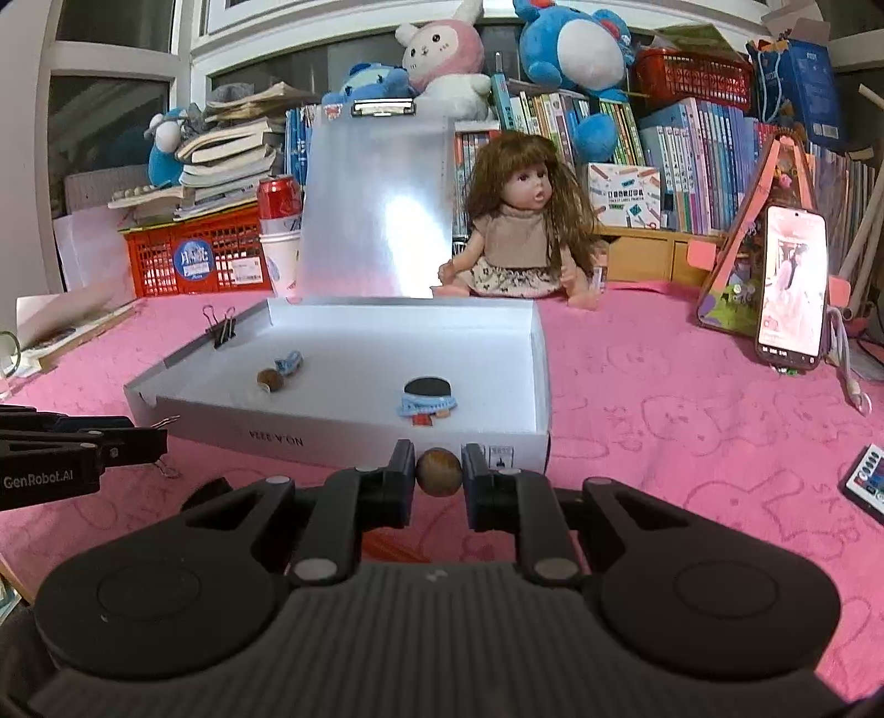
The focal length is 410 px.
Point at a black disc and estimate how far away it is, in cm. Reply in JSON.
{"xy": [425, 385], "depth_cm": 30.3}
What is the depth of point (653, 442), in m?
0.236
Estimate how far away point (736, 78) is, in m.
0.451
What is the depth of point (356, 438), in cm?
21.4
